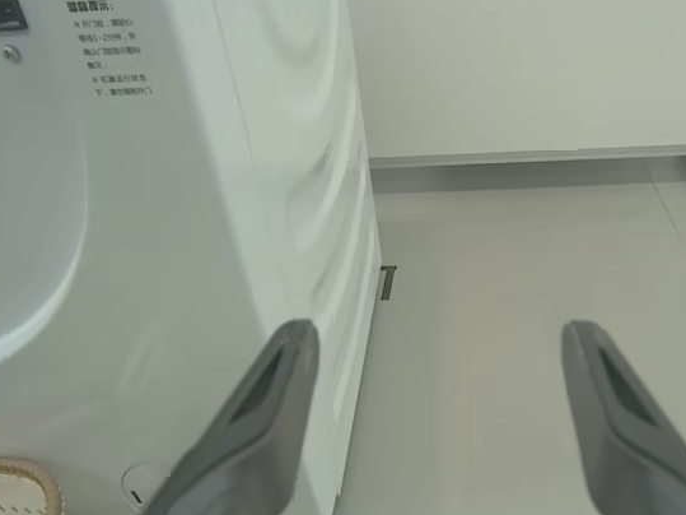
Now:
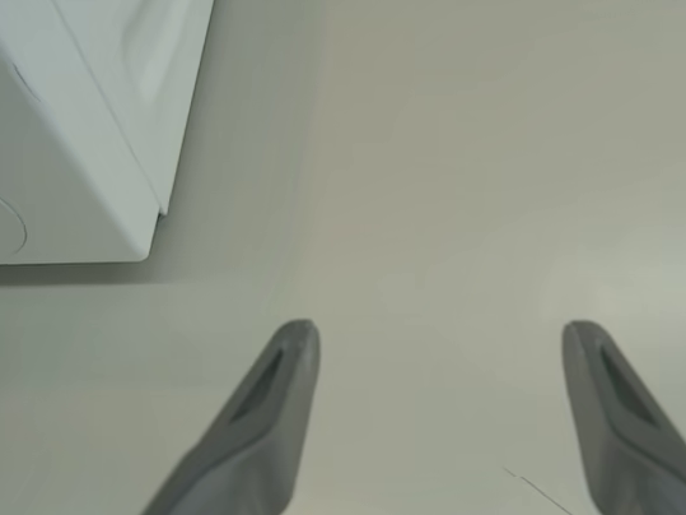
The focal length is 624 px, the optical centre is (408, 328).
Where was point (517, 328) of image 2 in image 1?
out of view
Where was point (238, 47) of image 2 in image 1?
[385, 363]
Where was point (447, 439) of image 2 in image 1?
out of view
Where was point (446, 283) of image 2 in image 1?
out of view
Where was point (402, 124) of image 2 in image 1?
[509, 422]
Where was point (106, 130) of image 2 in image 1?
[318, 444]
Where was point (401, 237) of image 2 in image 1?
[513, 514]
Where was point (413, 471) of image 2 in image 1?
out of view
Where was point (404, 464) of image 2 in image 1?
out of view
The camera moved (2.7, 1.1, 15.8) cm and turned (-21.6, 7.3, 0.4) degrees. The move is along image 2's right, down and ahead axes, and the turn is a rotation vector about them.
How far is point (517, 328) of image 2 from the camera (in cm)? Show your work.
Same point in image 1: out of view, so can't triangulate
Depth ~ 41.1 cm
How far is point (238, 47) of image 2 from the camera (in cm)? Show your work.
Same point in image 1: (385, 363)
Lens distortion: small
With the camera's turn undone = (385, 363) rotated by (21.6, -7.3, -0.4) degrees = (300, 120)
Disparity in y = 120 - 47 = 73 px
Pixels from centre = 120 - 328 = -208 px
Depth = (focal length * move down - pixels from centre * move ahead) / disparity = (624 * 1.1 - (-208) * 15.8) / 73 = (686.4 - (-3286.4)) / 73 = 3972.8 / 73 = 54.4 cm
